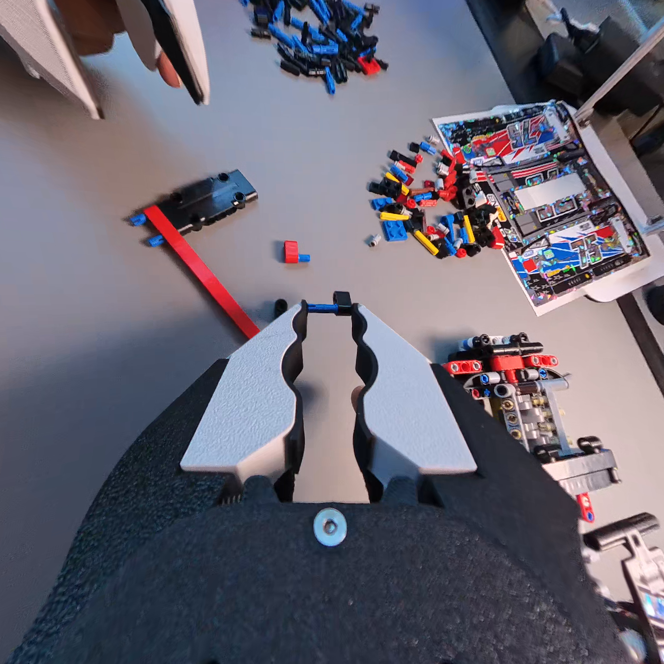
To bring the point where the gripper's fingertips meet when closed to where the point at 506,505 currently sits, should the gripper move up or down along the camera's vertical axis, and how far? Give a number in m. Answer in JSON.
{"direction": "down", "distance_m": 0.050}

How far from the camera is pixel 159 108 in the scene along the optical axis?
18.6 cm

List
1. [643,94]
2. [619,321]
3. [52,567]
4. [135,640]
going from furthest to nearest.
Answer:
[643,94] > [619,321] > [52,567] > [135,640]

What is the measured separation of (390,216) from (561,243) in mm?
176

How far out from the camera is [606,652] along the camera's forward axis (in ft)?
0.131

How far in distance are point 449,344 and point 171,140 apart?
234mm

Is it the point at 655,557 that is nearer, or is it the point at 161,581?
the point at 161,581

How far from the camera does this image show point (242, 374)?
8.8cm

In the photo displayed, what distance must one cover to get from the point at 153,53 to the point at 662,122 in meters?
0.586

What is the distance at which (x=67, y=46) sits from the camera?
8.3 centimetres

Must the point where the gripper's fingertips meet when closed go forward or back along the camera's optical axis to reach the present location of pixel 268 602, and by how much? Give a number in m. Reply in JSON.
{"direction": "back", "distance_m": 0.111}

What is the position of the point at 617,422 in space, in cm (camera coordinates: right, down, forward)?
(23.3, 7.4, 22.7)

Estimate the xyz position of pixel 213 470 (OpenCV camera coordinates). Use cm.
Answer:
(-2.6, 3.1, 6.2)

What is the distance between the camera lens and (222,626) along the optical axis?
0.129 feet

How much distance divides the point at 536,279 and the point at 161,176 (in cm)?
29.8

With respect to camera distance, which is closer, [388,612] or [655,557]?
[388,612]

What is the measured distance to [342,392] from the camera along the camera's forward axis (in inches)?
6.72

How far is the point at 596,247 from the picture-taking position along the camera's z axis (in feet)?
0.872

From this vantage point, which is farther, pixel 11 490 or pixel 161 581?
pixel 11 490

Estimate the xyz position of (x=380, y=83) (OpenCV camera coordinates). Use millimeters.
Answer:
(45, -228, 256)

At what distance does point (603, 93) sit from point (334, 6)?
27.1 cm

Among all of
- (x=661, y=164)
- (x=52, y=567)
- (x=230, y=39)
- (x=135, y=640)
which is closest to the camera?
(x=135, y=640)

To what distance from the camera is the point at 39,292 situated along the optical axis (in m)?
0.140

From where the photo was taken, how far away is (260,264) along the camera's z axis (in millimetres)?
178

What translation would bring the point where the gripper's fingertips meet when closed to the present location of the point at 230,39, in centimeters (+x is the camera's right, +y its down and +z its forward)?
(-8.0, -21.6, 6.6)

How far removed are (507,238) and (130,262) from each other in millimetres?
287

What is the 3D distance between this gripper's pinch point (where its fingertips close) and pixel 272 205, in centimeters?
9.1
